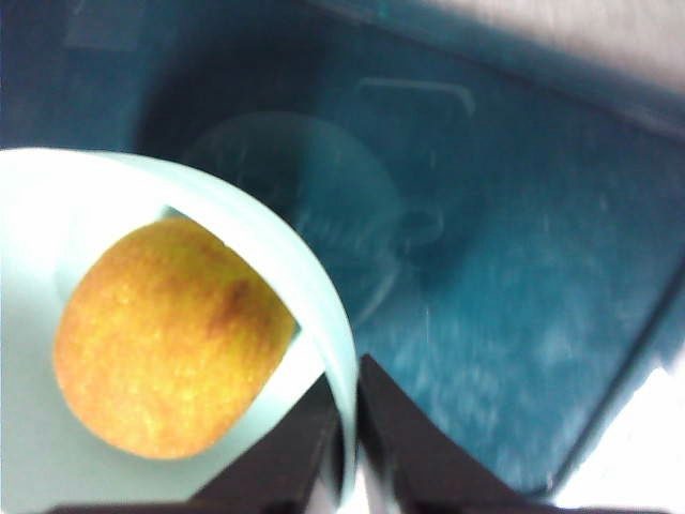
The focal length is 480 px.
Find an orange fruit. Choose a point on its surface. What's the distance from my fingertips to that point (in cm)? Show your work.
Where the fingertips would meet: at (355, 371), depth ≈ 12.3 cm
Orange fruit: at (174, 334), depth ≈ 11.9 cm
Ahead = object depth - fingertip depth = 11.9 - 12.3 = -0.4 cm
Right of the fingertips ≈ -4.4 cm
Down from the fingertips ≈ -1.0 cm
Total distance = √(ahead² + right² + down²) = √((-0.4)² + (-4.4)² + (-1.0)²) = 4.5 cm
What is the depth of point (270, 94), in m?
0.159
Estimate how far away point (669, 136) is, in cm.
14.7
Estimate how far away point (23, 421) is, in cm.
13.5
